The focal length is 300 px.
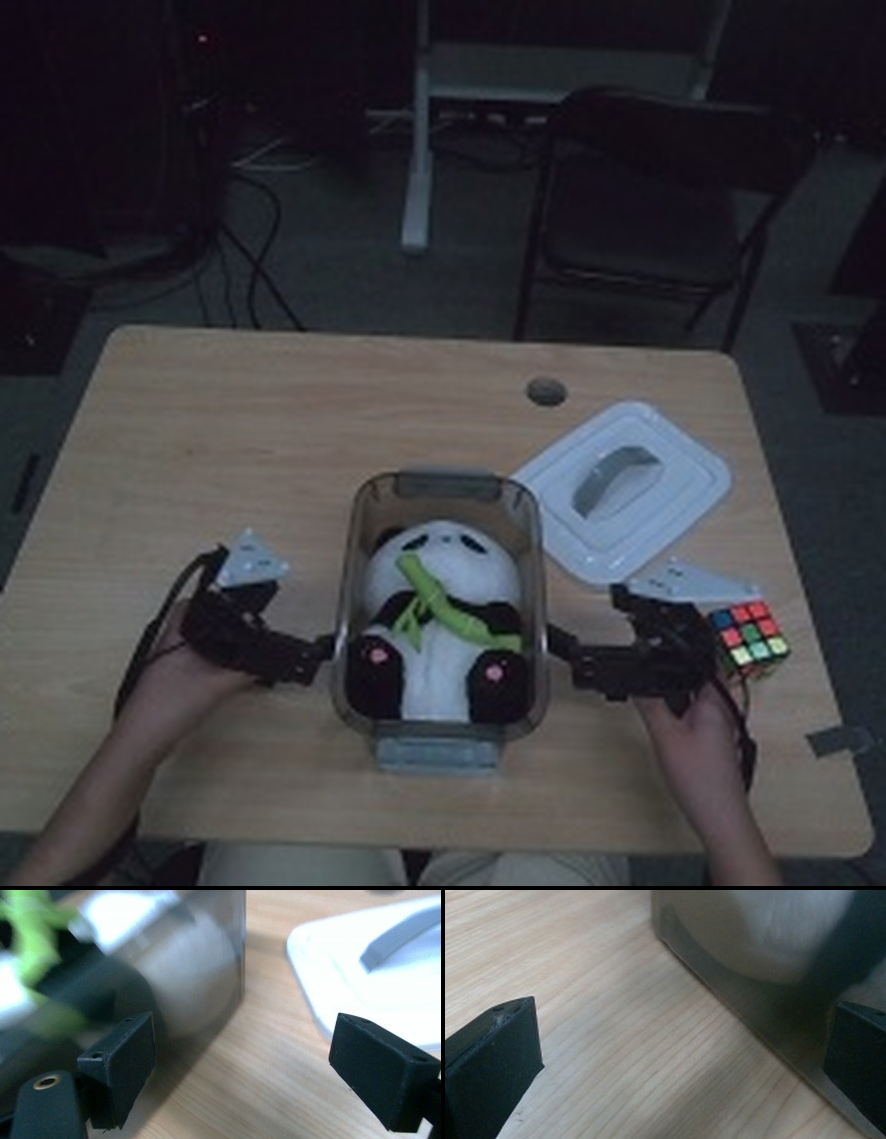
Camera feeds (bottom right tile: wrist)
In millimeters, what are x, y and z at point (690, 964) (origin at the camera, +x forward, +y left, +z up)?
(169, -14, 29)

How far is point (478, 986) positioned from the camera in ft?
0.498

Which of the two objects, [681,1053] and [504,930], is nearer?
[681,1053]

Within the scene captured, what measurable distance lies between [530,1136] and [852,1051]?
0.123m

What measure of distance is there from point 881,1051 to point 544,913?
18.1 centimetres

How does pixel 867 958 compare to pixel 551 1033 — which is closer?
pixel 867 958

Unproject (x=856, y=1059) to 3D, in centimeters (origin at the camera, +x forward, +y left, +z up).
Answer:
(7.8, -4.9, -1.1)

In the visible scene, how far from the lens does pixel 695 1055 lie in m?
0.151

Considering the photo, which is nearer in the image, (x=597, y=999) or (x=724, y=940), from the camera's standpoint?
(x=724, y=940)

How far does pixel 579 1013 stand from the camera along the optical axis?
0.153m

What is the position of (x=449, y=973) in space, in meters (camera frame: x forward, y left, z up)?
(0.153, 0.117, 0.022)

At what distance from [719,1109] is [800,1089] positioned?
4.4cm

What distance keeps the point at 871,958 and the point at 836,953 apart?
0.011 meters

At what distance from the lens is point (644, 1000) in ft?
0.527

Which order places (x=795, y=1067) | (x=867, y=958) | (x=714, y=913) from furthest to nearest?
(x=795, y=1067) → (x=714, y=913) → (x=867, y=958)

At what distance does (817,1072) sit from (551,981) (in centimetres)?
13.9

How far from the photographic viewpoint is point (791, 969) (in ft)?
0.395

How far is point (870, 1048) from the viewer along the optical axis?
7.4cm

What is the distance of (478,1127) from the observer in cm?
6.4

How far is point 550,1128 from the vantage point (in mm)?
127

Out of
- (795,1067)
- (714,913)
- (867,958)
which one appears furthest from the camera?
(795,1067)

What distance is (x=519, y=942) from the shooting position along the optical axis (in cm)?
16.8

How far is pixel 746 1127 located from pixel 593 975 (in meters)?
0.110
